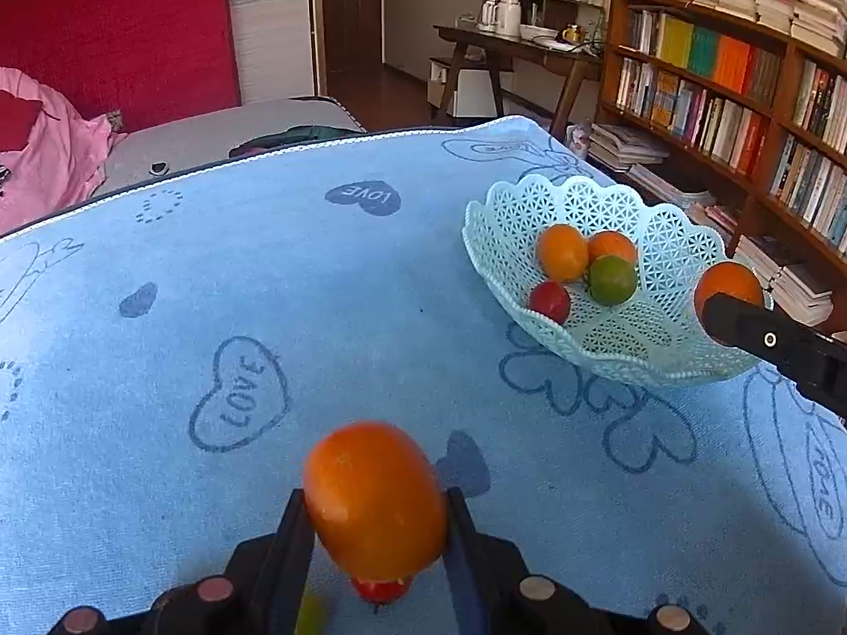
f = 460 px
Would a robot that believes the red tomato at pixel (548, 301) is further right than the oval orange fruit at pixel (358, 464) in this view be mistaken?
No
With equal real widths, which would appear narrower in the image: the red tomato at pixel (548, 301) or the oval orange fruit at pixel (358, 464)?
The red tomato
To get the oval orange fruit at pixel (358, 464) sliding away from the red tomato at pixel (548, 301), which side of it do I hit, left or right, camera view?
Right
Moving the blue heart-print cloth at pixel (155, 413) the least distance sideways to touch a side border, which border, right or left, would it touch?
Left
